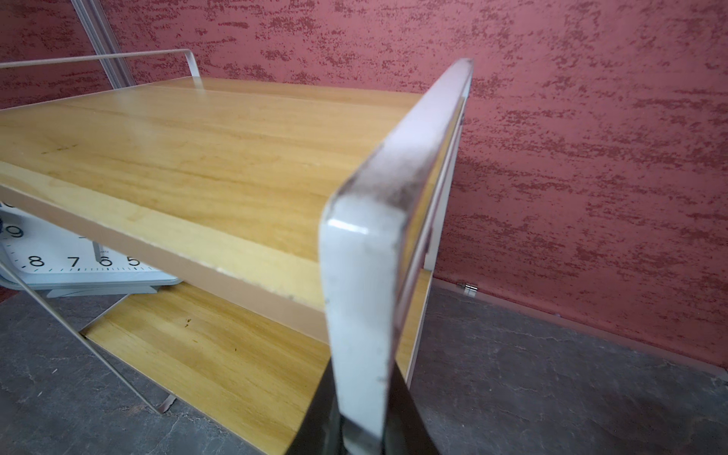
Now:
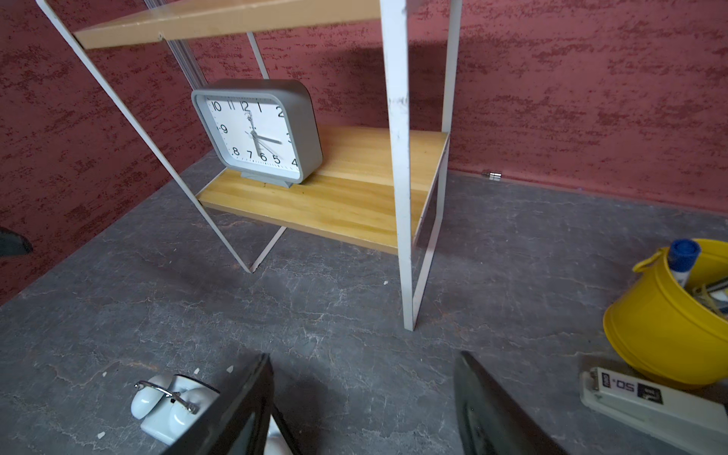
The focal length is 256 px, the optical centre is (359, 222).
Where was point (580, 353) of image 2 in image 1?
out of view
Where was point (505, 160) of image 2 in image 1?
[482, 274]
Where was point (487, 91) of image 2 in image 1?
[464, 208]
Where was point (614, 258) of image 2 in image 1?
[612, 428]
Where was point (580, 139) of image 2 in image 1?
[559, 268]
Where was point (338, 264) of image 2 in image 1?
hidden
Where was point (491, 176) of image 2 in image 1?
[467, 289]
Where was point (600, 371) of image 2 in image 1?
out of view
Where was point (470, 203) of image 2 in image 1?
[446, 327]
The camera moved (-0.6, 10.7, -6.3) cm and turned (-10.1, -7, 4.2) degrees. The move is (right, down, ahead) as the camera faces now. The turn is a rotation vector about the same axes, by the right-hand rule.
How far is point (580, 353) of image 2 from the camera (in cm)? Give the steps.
In image 1: out of view, so can't triangulate
Estimated depth ≈ 30.0 cm
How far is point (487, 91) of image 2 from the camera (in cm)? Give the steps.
In image 1: (464, 208)
Lens distortion: small, but non-square pixels can throw off triangulation
Estimated depth ≈ 45.2 cm
